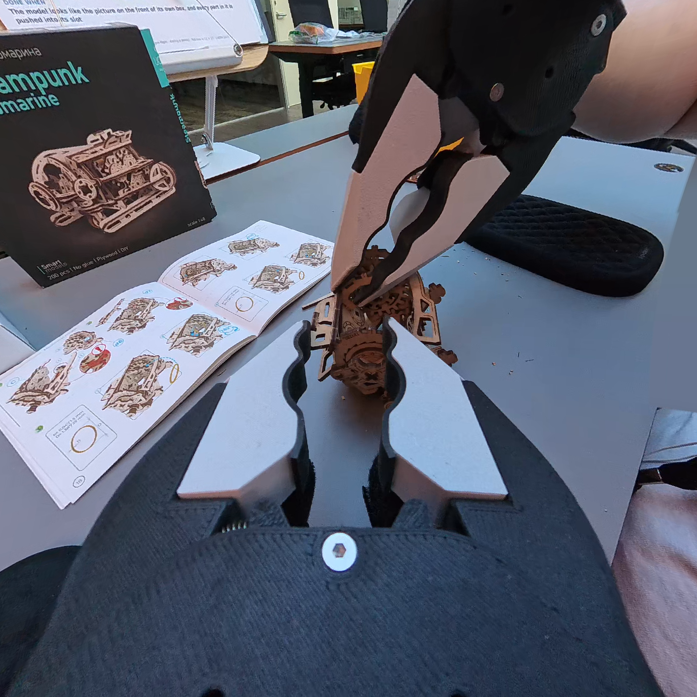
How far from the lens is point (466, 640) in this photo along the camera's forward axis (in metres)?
0.041

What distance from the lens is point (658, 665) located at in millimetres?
150

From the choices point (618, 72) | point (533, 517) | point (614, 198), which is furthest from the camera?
point (614, 198)

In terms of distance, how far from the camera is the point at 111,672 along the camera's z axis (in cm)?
3.9

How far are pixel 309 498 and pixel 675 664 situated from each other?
200 millimetres

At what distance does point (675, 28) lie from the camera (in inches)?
7.35

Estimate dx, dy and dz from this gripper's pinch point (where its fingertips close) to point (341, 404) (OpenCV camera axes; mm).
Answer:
(-5, 53, 48)

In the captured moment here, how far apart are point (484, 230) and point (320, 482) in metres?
0.292

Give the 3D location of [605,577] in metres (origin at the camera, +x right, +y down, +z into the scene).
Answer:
(0.044, 0.039, 0.050)

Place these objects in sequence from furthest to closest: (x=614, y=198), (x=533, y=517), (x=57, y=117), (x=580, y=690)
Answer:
1. (x=614, y=198)
2. (x=57, y=117)
3. (x=533, y=517)
4. (x=580, y=690)

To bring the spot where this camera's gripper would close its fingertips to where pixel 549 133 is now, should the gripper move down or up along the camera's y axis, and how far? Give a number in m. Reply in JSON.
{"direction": "up", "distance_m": 0.087}

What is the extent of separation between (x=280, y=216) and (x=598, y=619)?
1.380 ft

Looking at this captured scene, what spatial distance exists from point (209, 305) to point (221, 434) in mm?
224

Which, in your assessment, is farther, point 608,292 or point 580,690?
point 608,292

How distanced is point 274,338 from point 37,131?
25.5cm

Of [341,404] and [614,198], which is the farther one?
[614,198]

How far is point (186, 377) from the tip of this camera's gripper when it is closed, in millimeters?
133

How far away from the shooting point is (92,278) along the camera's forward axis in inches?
11.99

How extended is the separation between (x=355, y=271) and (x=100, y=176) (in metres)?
0.295

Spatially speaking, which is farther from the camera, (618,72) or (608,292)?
(608,292)

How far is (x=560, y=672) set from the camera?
3.8cm

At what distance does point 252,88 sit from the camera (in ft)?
15.240

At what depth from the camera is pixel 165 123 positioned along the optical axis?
0.293 metres

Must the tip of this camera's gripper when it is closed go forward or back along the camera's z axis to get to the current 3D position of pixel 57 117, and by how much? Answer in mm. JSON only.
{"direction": "forward", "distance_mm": 89}

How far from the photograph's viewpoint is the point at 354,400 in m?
0.203

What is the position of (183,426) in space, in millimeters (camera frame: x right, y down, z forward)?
(-44, 21, 79)

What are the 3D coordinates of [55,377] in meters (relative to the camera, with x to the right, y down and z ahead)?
(-0.217, 0.022, 0.217)
